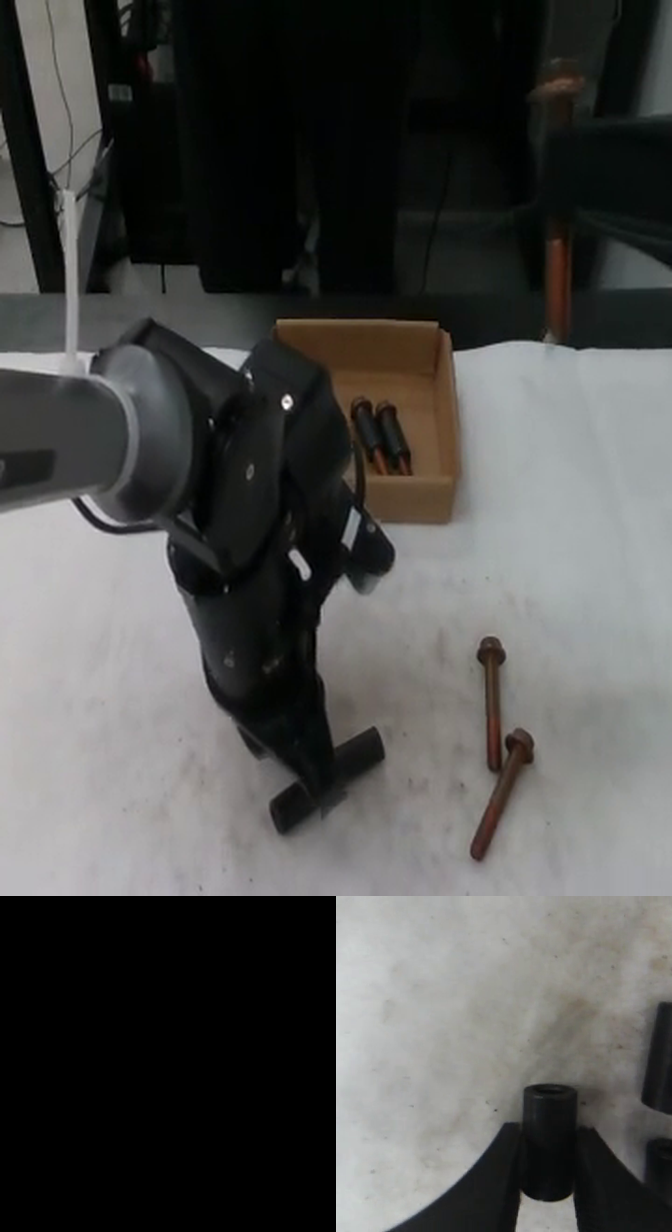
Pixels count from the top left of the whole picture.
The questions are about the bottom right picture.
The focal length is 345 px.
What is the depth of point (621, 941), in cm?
11.6
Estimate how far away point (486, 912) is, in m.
0.116
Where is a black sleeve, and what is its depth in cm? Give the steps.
Pixel: (549, 1120)
Opposite edges: (545, 1200), (551, 1083)
Apparent size = √((551 - 545)² + (1200 - 1083)²) = 117 px
True size ≈ 3.6 cm
Distance from the camera = focal length · true size / apparent size = 345 · 3.6 / 117 = 10.6 cm
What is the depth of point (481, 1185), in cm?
7.7
